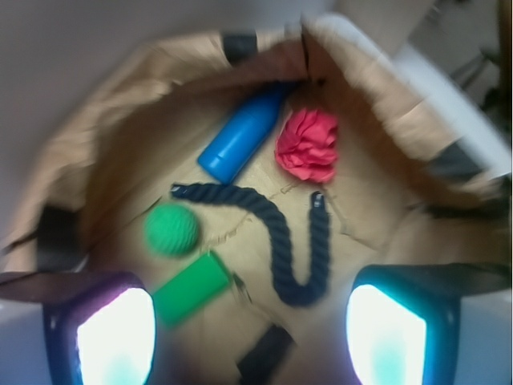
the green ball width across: 3.8 cm
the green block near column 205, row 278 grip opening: 3.1 cm
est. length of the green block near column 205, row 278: 6.2 cm
